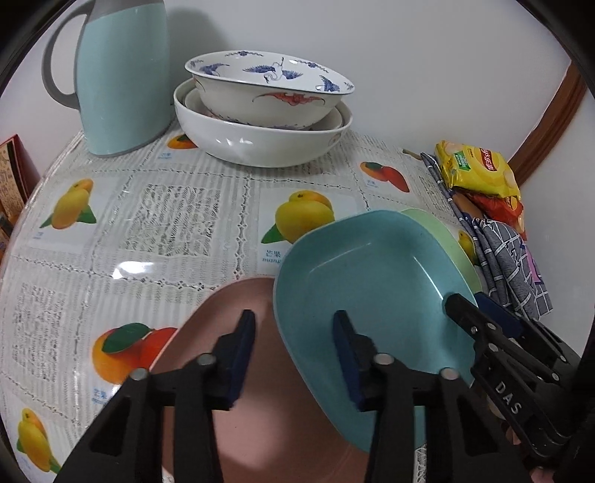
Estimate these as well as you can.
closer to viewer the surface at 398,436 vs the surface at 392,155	The surface at 398,436
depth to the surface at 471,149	291 millimeters
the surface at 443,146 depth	321 millimeters
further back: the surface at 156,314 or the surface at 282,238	The surface at 282,238
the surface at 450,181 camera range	307 millimeters
